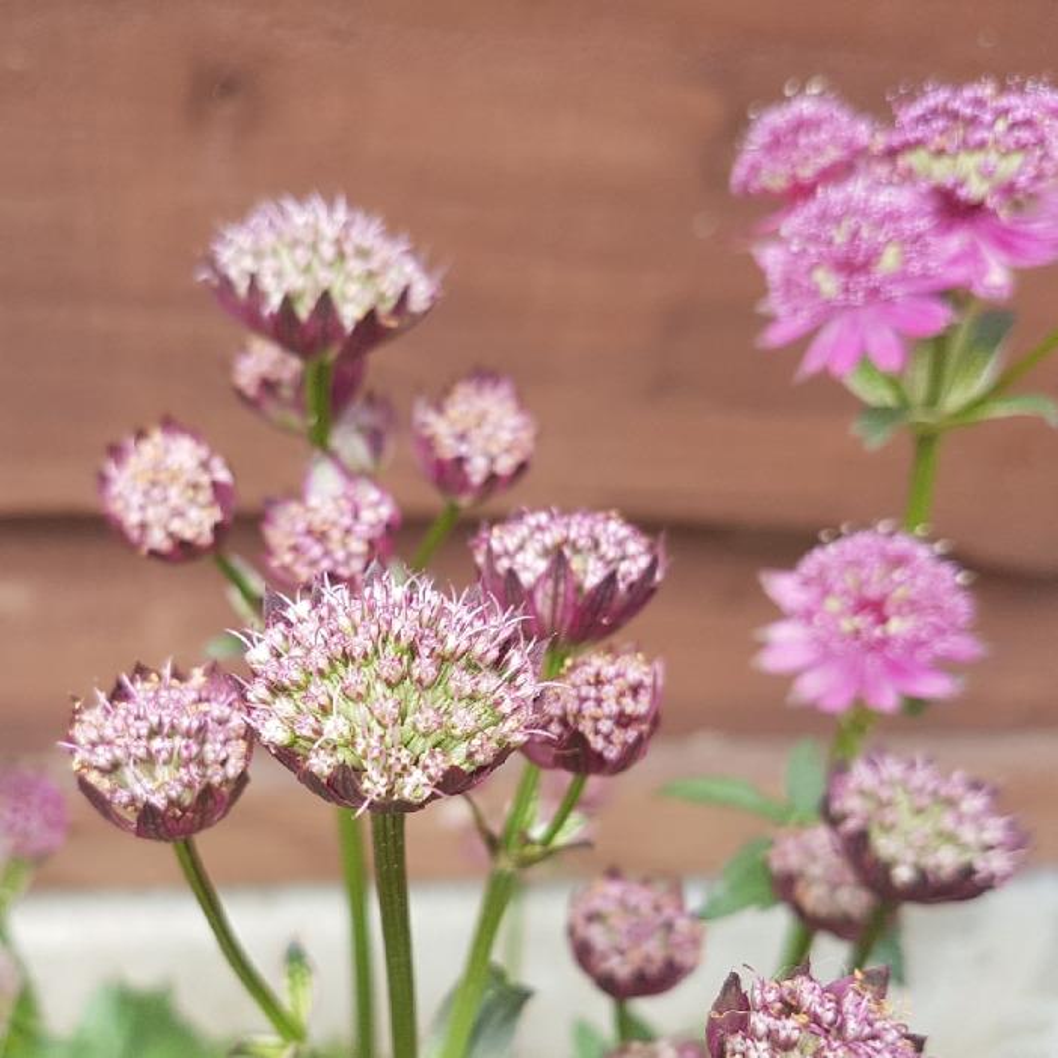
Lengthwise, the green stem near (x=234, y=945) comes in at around 2 cm.
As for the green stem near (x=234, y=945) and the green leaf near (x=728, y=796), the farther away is the green leaf.
